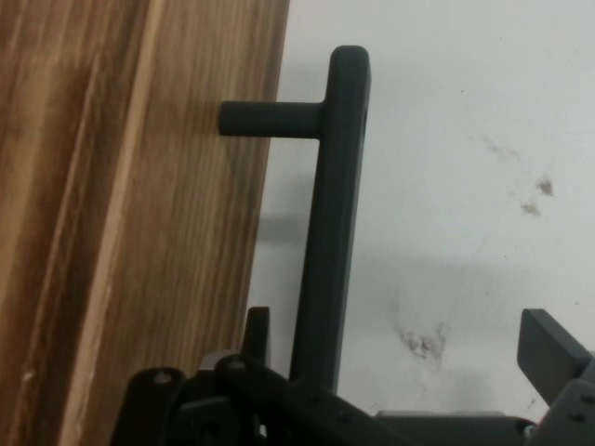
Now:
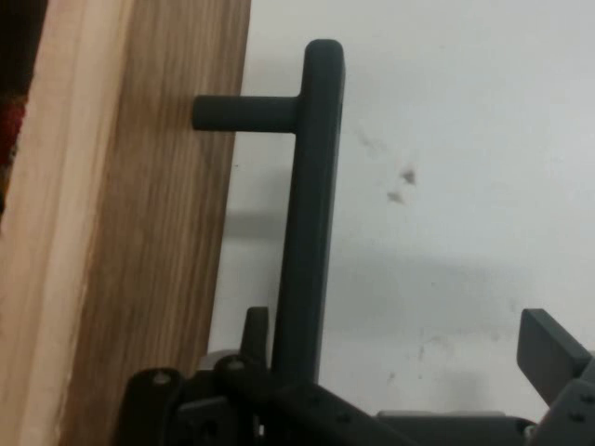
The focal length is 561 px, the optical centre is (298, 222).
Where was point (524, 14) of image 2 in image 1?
out of view
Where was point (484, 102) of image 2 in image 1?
out of view
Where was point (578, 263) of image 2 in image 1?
out of view
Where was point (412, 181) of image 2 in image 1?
[549, 192]
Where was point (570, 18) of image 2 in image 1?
out of view
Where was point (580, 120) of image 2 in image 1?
out of view
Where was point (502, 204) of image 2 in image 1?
out of view
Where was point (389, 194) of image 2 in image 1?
[523, 206]
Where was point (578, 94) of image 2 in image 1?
out of view
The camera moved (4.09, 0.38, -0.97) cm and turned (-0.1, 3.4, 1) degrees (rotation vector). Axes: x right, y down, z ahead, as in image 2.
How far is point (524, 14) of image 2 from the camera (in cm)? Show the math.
In image 1: out of view, so can't triangulate
Estimated depth ≈ 27.2 cm
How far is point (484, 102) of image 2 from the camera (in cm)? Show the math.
In image 1: out of view, so can't triangulate
Estimated depth ≈ 26.5 cm
